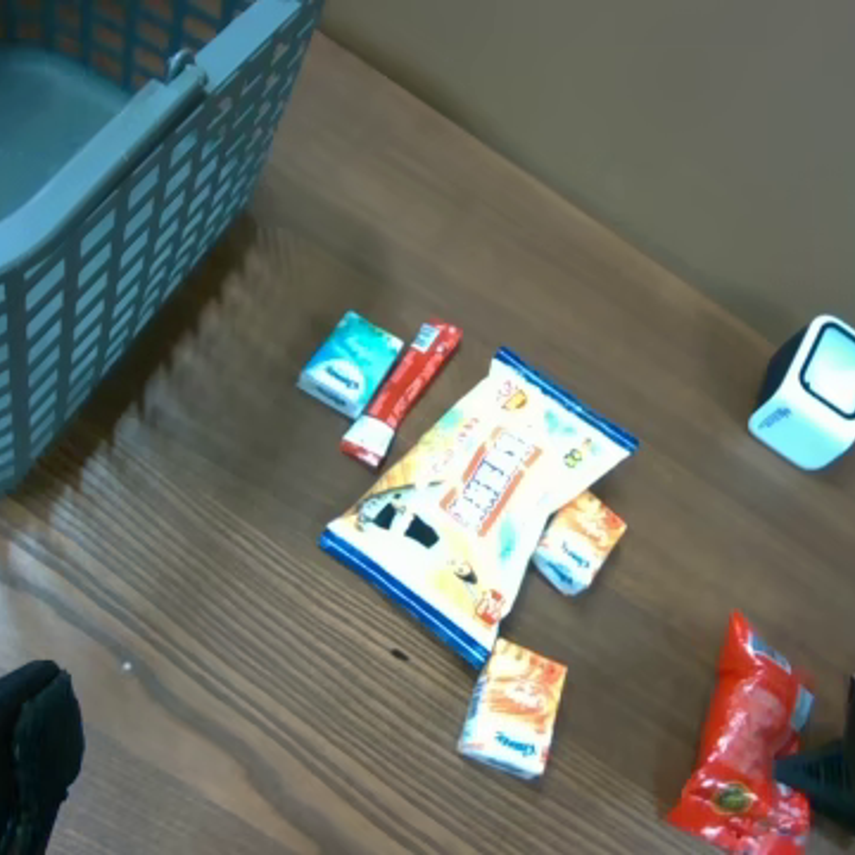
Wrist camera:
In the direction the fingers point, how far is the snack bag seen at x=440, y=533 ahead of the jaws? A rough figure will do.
0.38 meters
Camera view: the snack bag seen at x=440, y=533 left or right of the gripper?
left
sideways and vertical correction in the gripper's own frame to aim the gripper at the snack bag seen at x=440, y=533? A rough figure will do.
left by 0.02 meters, then down by 0.23 meters
